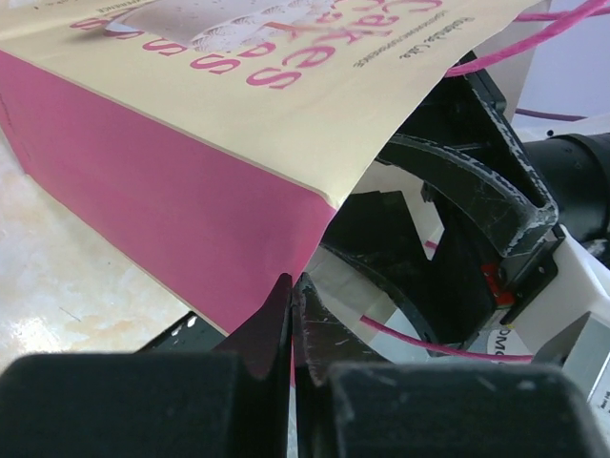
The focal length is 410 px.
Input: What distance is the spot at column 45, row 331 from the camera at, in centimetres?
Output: 30.7 centimetres
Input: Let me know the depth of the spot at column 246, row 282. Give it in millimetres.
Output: 155 millimetres
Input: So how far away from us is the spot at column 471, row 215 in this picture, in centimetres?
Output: 14.5 centimetres
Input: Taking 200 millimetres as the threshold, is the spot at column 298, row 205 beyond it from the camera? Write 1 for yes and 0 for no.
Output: 0
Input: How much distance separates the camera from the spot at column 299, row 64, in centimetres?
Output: 15.9 centimetres
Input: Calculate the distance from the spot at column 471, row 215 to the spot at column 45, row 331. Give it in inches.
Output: 12.4 inches
